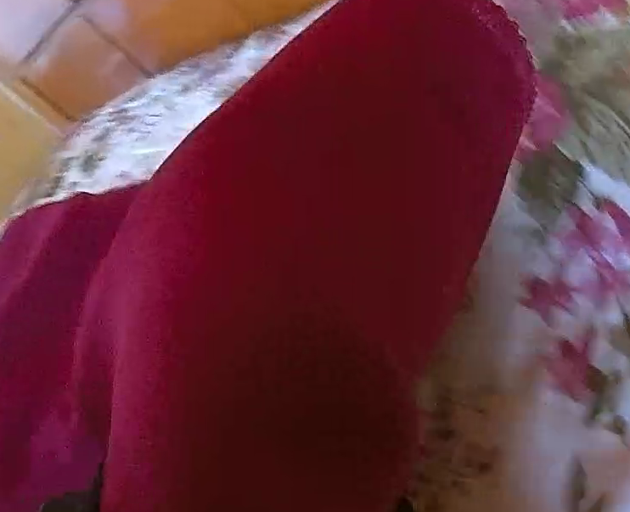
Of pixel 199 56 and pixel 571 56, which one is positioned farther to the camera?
pixel 199 56

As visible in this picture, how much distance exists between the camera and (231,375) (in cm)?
8.4

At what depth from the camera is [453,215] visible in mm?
123

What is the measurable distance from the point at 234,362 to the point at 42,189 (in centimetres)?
54.6

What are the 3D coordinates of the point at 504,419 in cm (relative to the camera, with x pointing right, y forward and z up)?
(5.5, 13.6, -4.4)

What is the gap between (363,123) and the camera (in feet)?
0.380

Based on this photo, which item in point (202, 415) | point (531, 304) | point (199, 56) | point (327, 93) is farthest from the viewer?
point (199, 56)

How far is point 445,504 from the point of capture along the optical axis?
0.129 m

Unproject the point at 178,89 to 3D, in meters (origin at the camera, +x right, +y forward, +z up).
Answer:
(-0.129, 0.491, 0.169)

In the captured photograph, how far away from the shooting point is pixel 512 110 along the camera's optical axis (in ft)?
0.468

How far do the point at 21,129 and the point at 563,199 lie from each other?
2.341 meters

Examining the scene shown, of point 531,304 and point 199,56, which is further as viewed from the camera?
point 199,56

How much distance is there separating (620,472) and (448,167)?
8.6cm

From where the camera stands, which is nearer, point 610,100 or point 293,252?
point 293,252

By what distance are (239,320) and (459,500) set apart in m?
0.086

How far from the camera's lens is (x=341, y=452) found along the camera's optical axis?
8.4cm

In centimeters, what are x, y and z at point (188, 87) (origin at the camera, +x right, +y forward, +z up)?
(-11.5, 47.7, 16.5)

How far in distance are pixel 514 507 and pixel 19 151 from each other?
7.756 feet

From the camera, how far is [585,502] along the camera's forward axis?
107 millimetres

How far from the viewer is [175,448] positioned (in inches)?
3.08

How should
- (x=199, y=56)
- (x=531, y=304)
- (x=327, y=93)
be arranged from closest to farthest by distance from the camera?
(x=327, y=93), (x=531, y=304), (x=199, y=56)

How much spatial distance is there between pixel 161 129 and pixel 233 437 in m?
0.403

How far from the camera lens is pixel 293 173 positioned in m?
0.106
